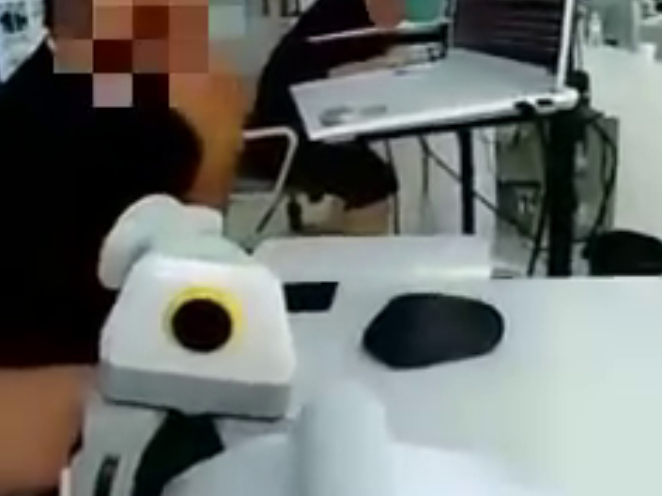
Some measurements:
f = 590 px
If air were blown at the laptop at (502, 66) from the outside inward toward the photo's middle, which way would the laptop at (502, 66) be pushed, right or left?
left
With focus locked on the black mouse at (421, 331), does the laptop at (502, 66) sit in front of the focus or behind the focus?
behind the focus
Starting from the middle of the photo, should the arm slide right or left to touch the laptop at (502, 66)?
right
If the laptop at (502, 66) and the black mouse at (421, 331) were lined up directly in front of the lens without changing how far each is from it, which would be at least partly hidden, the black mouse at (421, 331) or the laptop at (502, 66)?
the laptop
